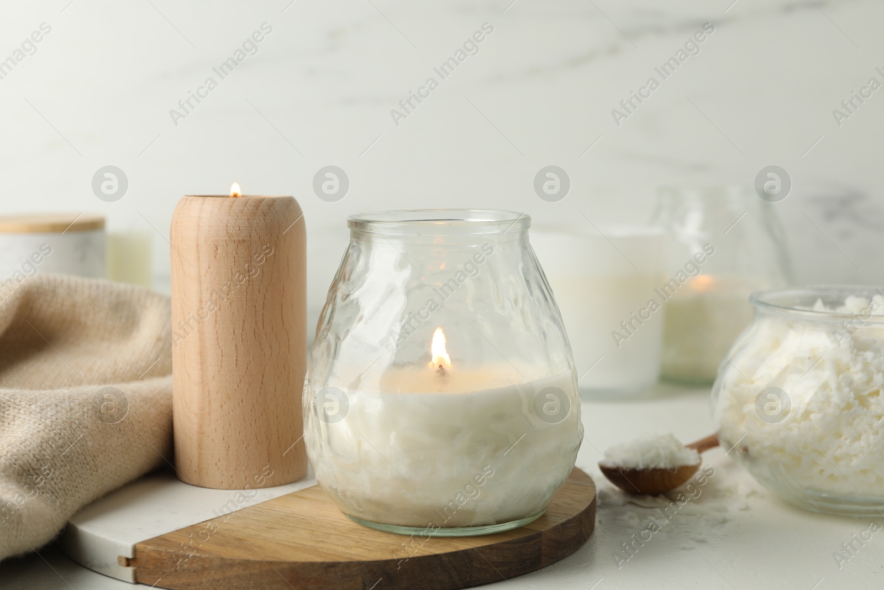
Judging by the image, how wide do you think the wooden pillar candle holder is in cm? Tell me briefly.

About 5.4 centimeters across.

Do you know how wide the glass candle jar located at (441, 377) is in cm? Tell me briefly.

9.8 centimeters or so.

Looking at this picture, how long is the wooden pillar candle holder in cm? Tell me briefly.

About 11.8 centimeters, I think.

